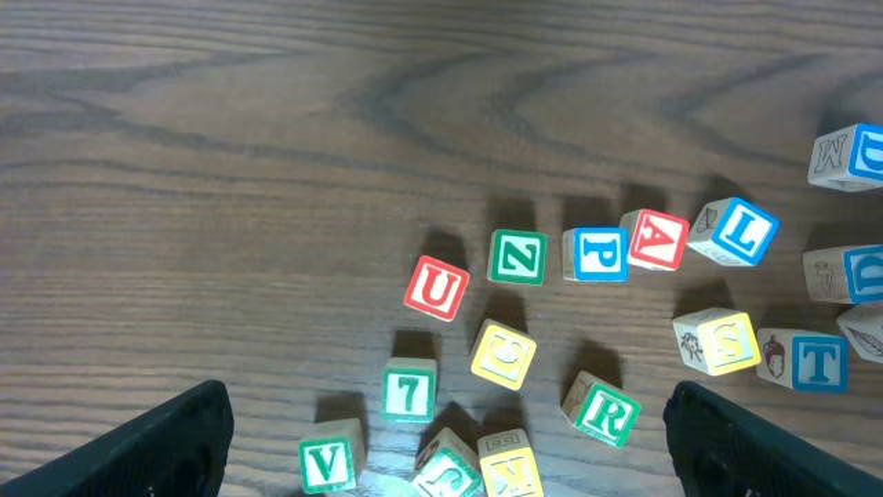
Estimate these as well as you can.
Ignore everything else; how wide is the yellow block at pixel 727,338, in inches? 1.2 in
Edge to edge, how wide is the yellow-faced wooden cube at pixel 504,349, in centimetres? 3.3 cm
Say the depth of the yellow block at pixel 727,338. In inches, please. 9.9 in
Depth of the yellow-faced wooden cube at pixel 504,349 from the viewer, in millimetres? 254 mm
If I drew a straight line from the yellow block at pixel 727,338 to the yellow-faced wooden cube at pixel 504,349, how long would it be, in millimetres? 127 mm
